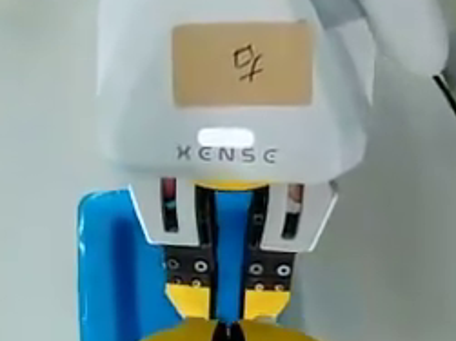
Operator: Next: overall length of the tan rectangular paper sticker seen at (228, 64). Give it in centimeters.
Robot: about 2.5 cm
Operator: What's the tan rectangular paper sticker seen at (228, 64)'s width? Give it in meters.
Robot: about 0.014 m
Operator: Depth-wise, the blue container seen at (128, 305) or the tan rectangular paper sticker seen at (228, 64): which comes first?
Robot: the tan rectangular paper sticker
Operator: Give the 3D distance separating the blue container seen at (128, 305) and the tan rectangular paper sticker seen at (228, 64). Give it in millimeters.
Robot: about 241 mm
